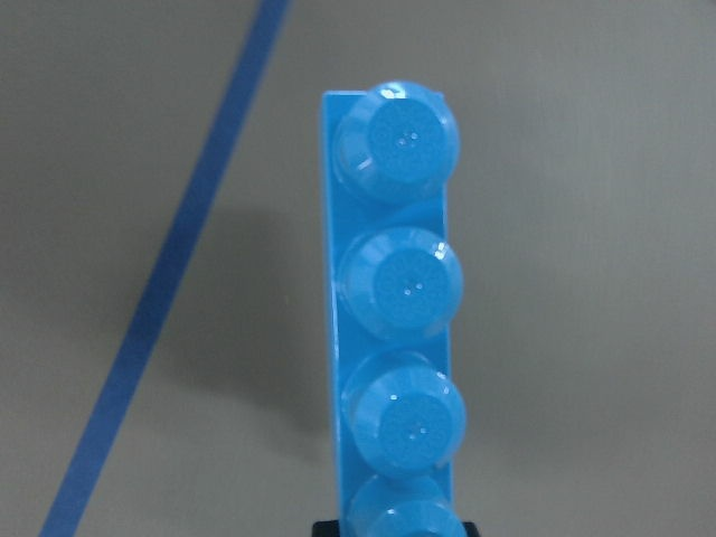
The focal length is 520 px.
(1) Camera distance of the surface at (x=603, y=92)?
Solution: The surface at (x=603, y=92) is at a depth of 22.1 centimeters.
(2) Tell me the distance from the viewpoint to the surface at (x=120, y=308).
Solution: The range from the camera to the surface at (x=120, y=308) is 17.8 centimeters.
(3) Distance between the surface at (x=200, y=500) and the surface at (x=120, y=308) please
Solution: distance from the surface at (x=200, y=500) to the surface at (x=120, y=308) is roughly 7.2 centimeters
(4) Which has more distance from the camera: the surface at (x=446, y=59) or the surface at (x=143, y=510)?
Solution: From the camera's viewpoint, the farther of the surface at (x=143, y=510) and the surface at (x=446, y=59) is the surface at (x=446, y=59).
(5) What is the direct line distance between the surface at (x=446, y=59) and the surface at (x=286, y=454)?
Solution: In the real scene, the surface at (x=446, y=59) and the surface at (x=286, y=454) are separated by 16.4 centimeters, point to point.
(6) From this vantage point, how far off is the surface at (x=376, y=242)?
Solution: Relative to the camera, the surface at (x=376, y=242) sits at a depth of 11.3 centimeters.
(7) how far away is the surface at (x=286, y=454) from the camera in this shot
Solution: Along the camera's viewing axis, the surface at (x=286, y=454) is 18.6 centimeters out.
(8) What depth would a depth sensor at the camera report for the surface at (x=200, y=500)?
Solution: From where the picture was taken, the surface at (x=200, y=500) is about 17.9 centimeters away.
